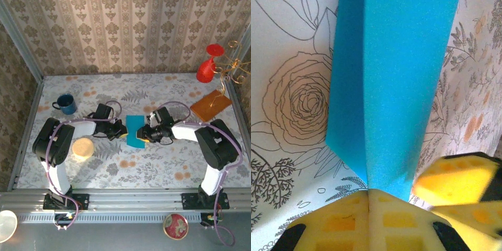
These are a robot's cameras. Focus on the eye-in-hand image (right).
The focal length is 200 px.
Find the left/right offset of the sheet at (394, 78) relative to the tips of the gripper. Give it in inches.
right: 0.5 in

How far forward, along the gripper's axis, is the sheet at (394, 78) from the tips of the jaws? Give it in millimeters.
approx. 32 mm

